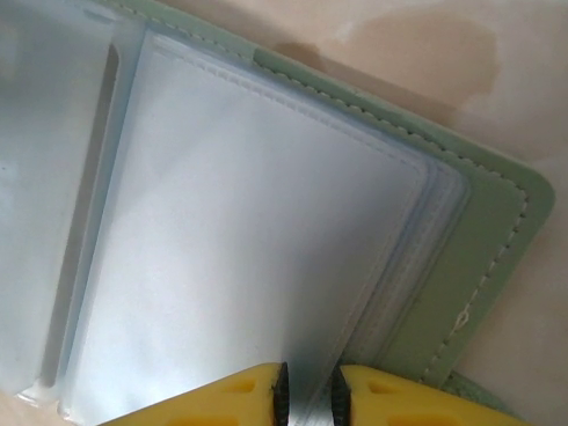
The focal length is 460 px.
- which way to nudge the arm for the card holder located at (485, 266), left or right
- Right.
